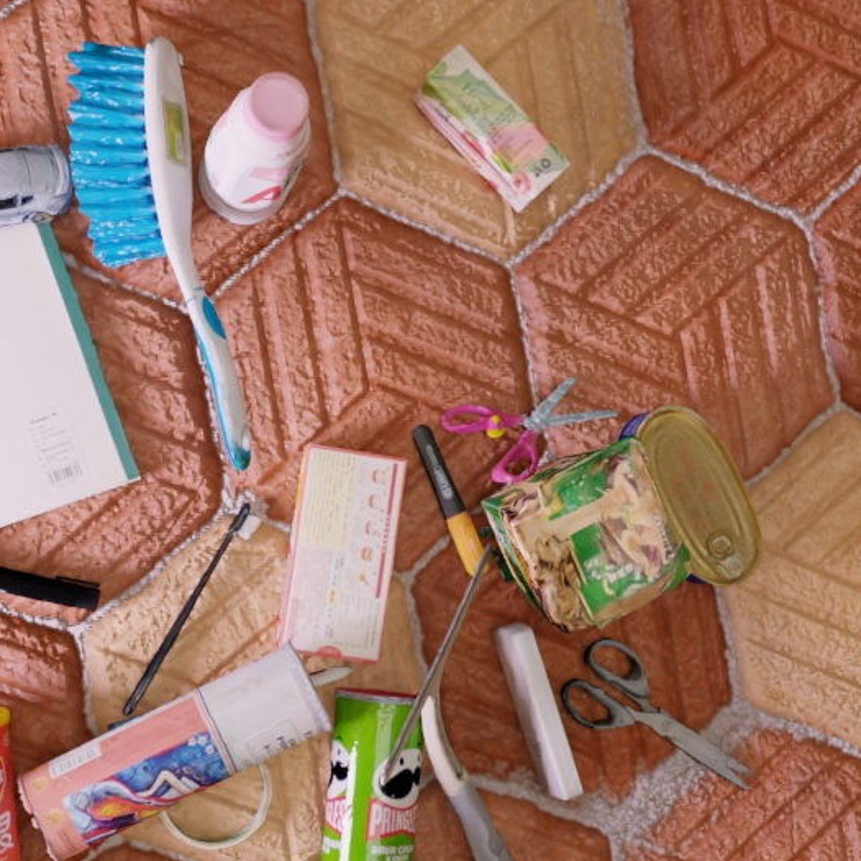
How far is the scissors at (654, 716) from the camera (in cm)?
117.8
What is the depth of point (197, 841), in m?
1.10
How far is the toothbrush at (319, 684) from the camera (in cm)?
111.5
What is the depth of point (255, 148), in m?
1.00
